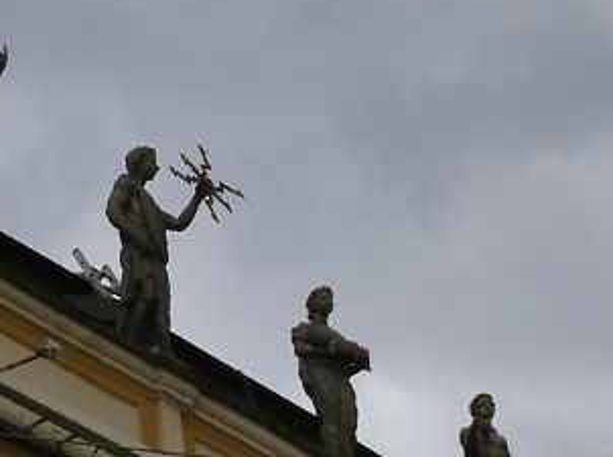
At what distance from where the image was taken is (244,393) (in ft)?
97.3

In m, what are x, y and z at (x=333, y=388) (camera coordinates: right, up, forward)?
(0.27, -1.57, 28.72)

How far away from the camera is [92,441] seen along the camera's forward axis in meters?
24.1

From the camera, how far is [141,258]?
26.7 m

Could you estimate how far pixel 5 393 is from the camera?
23.1m

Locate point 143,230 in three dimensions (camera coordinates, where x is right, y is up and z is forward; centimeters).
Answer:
(-150, -2, 2683)

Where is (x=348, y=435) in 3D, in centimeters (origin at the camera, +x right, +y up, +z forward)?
(40, -201, 2851)

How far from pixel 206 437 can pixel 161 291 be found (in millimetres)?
1422

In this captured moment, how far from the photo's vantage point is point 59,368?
24.9 metres

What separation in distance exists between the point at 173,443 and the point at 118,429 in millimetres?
707

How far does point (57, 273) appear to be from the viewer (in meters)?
27.8

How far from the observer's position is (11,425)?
23488 mm

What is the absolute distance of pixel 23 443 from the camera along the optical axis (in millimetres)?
23414

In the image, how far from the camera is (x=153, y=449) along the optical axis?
2510cm
